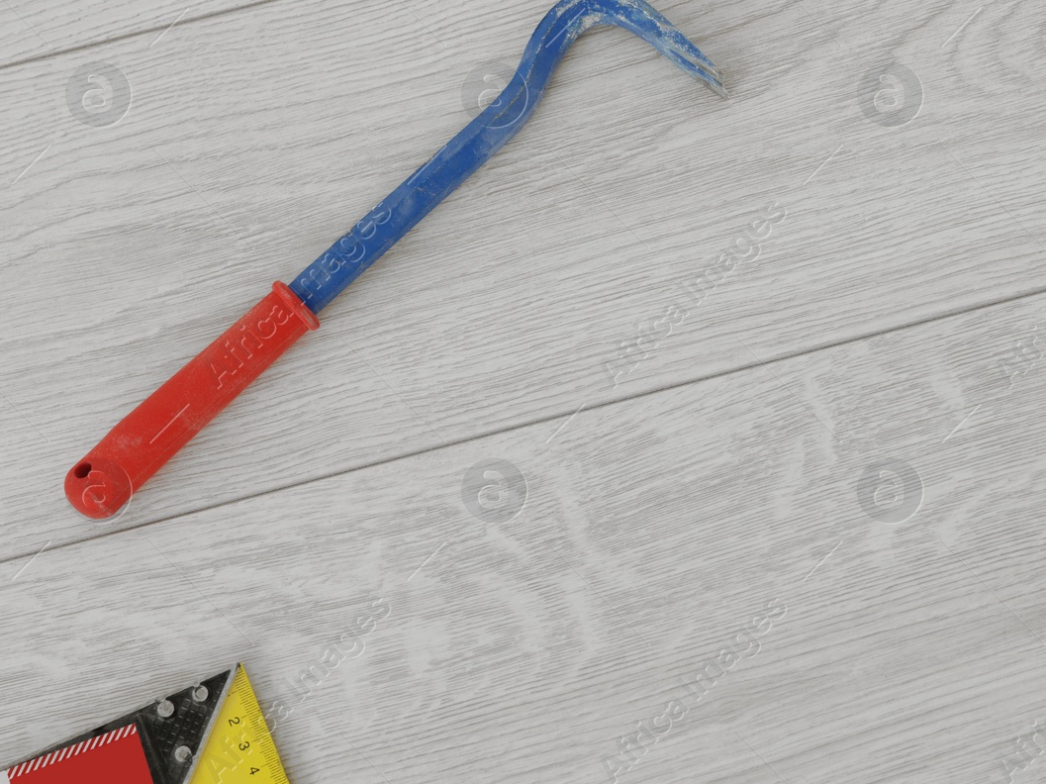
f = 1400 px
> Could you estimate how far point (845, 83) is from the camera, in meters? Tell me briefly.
About 0.568 m from the camera.
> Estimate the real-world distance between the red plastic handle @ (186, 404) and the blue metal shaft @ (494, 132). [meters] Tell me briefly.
Estimated: 0.156 m.
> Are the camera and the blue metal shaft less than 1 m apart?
yes
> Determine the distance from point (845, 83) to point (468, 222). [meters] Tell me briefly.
About 0.162 m, straight-line.
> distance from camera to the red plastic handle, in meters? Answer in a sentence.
It's about 0.531 m away.
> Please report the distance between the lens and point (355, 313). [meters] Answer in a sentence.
I'd estimate 0.562 m.
